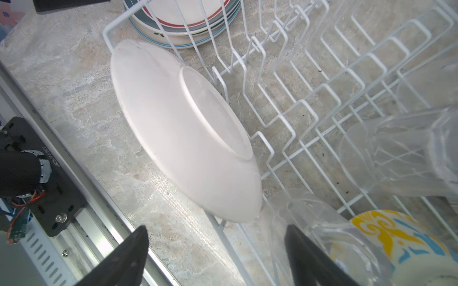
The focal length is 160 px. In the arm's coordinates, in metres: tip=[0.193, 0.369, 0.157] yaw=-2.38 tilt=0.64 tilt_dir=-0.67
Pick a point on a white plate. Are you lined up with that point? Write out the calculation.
White plate: pixel (188, 129)
Going straight down, the gripper lands at: (224, 196)
Error right in the picture ≈ -0.015 m
Error up in the picture ≈ 0.058 m
Picture right, in the arm's axes = (cos(yaw), sin(yaw)) = (cos(-2.38), sin(-2.38)) = (-0.724, -0.690)
Picture up, in the arm's axes = (-sin(yaw), cos(yaw)) = (0.690, -0.724)
Move = error right × picture right + error up × picture up = -0.015 × (-0.724, -0.690) + 0.058 × (0.690, -0.724) = (0.051, -0.032) m
Target = tip + move = (0.193, 0.369) + (0.051, -0.032) = (0.244, 0.337) m
Distance to move = √(0.051² + (-0.032)²) = 0.060 m
Lined up (within 0.02 m)? 0.060 ≥ 0.02, so no
